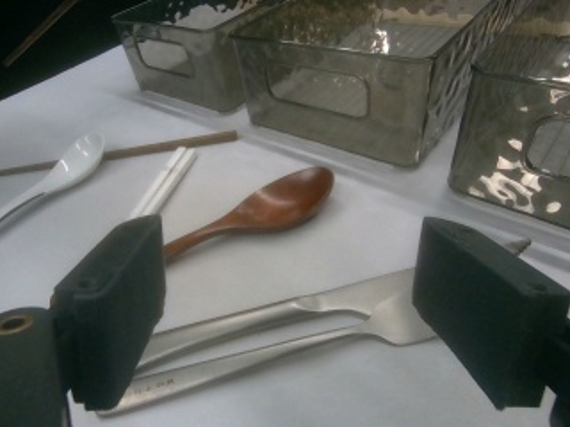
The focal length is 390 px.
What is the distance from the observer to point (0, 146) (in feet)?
1.20

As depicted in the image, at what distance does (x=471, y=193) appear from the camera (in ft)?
0.77

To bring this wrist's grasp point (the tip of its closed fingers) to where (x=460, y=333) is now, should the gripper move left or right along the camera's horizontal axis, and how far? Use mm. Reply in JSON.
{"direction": "right", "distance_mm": 37}

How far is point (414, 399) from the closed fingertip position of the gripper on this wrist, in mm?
100

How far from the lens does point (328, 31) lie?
0.40m

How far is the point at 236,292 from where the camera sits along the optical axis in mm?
209

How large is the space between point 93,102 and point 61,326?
0.42 m

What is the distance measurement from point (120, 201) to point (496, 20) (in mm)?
295

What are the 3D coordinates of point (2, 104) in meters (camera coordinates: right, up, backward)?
(-0.346, 0.134, -0.445)

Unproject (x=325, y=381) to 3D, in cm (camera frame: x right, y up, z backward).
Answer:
(1.7, -7.3, -17.0)

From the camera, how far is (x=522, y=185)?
211 mm

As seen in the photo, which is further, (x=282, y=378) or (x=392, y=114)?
(x=392, y=114)

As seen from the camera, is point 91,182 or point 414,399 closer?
point 414,399

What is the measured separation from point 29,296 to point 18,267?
31 mm

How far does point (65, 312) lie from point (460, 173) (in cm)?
22.3

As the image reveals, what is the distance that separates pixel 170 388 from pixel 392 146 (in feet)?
0.64

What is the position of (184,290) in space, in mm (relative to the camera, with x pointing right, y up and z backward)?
(-57, -44, -214)

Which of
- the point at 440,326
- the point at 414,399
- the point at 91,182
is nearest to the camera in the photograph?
the point at 440,326

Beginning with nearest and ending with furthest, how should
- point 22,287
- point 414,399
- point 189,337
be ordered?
point 414,399 < point 189,337 < point 22,287

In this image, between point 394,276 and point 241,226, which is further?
point 241,226

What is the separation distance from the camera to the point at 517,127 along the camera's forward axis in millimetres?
194

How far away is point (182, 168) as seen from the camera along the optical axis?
297mm

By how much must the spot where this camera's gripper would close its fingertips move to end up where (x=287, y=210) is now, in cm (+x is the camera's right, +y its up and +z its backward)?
(0.1, 0.8, -11.9)

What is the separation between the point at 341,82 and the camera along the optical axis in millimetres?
254

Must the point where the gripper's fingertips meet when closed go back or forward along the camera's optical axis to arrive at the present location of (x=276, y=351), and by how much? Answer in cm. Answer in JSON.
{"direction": "forward", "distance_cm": 6.7}

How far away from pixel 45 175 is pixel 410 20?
16.53 inches

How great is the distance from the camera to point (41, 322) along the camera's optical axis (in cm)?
6.0
